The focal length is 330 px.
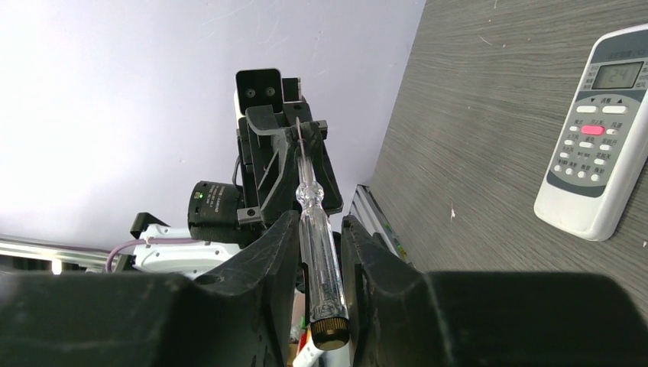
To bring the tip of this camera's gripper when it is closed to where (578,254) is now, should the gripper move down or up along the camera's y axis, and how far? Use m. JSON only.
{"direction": "down", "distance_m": 0.031}

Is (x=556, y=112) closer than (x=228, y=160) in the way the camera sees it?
Yes

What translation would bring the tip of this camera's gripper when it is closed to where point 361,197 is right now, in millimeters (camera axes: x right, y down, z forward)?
(83, 12, 598)

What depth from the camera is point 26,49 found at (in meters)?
0.613

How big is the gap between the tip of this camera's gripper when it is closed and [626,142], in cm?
18.8

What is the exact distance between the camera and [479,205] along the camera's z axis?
338mm

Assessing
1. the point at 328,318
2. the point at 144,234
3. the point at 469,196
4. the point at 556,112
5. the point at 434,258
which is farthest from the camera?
the point at 144,234

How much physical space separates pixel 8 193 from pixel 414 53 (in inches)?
35.28

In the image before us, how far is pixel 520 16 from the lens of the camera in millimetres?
330

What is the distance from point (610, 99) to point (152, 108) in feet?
2.342

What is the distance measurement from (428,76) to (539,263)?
35.5cm

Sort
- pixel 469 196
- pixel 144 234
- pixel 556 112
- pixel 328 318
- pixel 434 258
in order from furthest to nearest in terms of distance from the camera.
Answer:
pixel 144 234
pixel 434 258
pixel 469 196
pixel 556 112
pixel 328 318

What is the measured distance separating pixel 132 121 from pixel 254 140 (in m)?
0.547

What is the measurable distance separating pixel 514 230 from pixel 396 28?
1.680ft

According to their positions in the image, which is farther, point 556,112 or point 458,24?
point 458,24

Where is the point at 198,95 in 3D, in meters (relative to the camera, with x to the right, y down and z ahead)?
(-0.259, -0.180, 0.669)

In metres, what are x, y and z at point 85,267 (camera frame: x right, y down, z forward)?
(-0.554, 0.190, 0.755)

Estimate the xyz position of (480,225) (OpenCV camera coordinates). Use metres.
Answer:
(0.155, 0.041, 0.330)

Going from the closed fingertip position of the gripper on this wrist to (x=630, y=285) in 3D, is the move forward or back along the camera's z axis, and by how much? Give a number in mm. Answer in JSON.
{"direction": "forward", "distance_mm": 41}

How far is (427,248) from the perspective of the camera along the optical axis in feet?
1.394

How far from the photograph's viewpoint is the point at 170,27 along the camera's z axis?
2.032ft

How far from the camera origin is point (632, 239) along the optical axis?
19.3 centimetres

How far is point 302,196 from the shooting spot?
15.3 centimetres

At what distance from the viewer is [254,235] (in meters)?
0.338

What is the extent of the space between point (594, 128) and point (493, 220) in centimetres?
12.6

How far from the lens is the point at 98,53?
2.050 feet

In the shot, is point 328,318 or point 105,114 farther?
point 105,114
